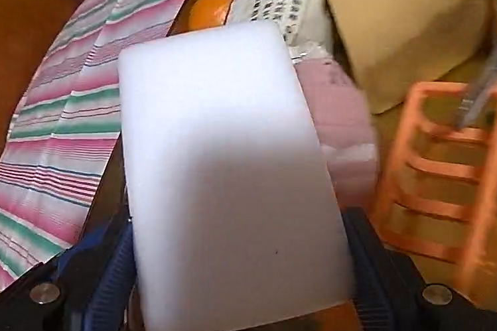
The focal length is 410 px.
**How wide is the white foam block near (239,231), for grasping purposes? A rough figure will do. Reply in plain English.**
2 inches wide.

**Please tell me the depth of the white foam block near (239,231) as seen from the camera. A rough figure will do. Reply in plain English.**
Its depth is about 4 inches.

